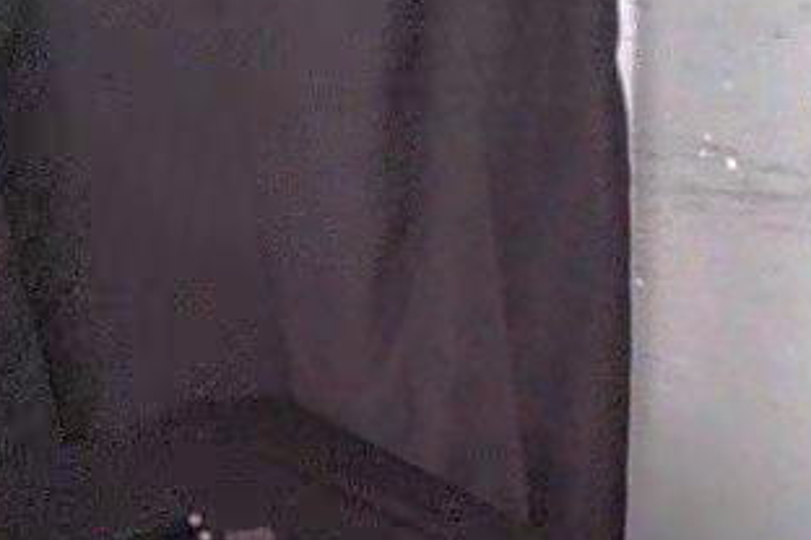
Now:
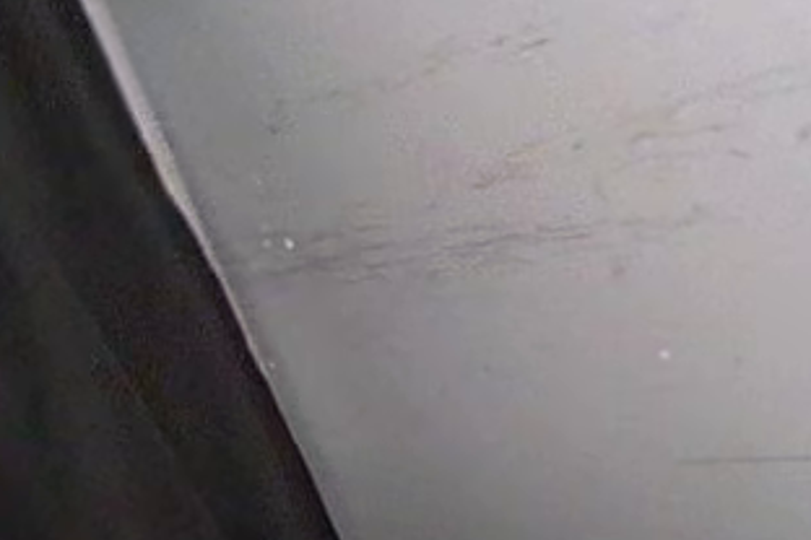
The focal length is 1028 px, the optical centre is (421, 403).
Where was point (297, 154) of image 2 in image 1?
[795, 71]
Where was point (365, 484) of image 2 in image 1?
[684, 437]
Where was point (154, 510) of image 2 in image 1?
[462, 382]
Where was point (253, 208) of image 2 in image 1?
[706, 112]
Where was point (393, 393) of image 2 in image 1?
[773, 360]
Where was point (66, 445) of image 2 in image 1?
[408, 285]
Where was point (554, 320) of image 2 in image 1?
out of view
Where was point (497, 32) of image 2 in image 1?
out of view
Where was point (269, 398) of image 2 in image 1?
[625, 314]
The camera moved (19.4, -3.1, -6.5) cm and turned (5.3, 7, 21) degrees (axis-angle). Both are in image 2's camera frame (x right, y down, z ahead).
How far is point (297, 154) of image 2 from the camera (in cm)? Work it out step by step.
In image 1: (795, 71)
Lens distortion: small
Corrected for the turn = (795, 71) rotated by (-5.3, -7, -21) degrees = (535, 97)
Shift in x = 535 - 297 = 238 px
Pixels from centre = 535 - 421 = 114 px
Depth = (focal length * move right - pixels from centre * move ahead) / shift = (1028 * 19.4 - 114 * (-6.5)) / 238 = (19943.2 - (-741)) / 238 = 20684.2 / 238 = 86.9 cm
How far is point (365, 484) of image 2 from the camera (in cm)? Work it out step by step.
In image 1: (684, 437)
Lens distortion: small
Corrected for the turn = (684, 437) rotated by (-5.3, -7, -21) degrees = (569, 456)
Shift in x = 569 - 365 = 204 px
Pixels from centre = 569 - 421 = 148 px
Depth = (focal length * move right - pixels from centre * move ahead) / shift = (1028 * 19.4 - 148 * (-6.5)) / 204 = (19943.2 - (-962)) / 204 = 20905.2 / 204 = 102.5 cm
